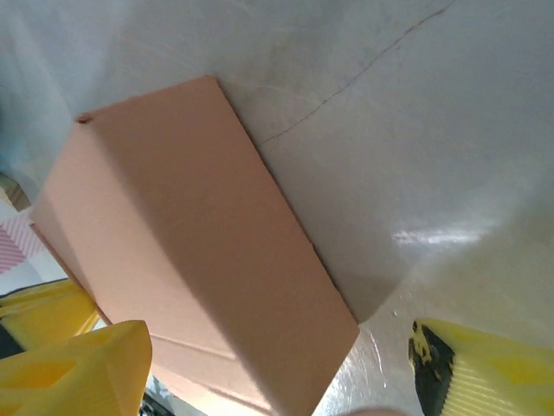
Along the viewing direction, how far away is pixel x=470, y=63? Round it. -> Its depth is about 0.06m.
What's the as-the-crow-flies distance from pixel x=76, y=252 to pixel x=228, y=155? Round it. -> Around 0.10m, point to point.
Please determine how far apart pixel x=69, y=16 and pixel x=299, y=74 are. Round it. -> Straight line: 0.11m.
How far apart, point to point, are pixel x=102, y=313 and pixel x=513, y=380? Round it. -> Somewhere around 0.20m.
Tell me the distance between the camera and pixel x=299, y=74. Round it. -> Approximately 0.08m.
From the camera, how far is pixel x=69, y=16? Round it. -> I'd estimate 0.13m.
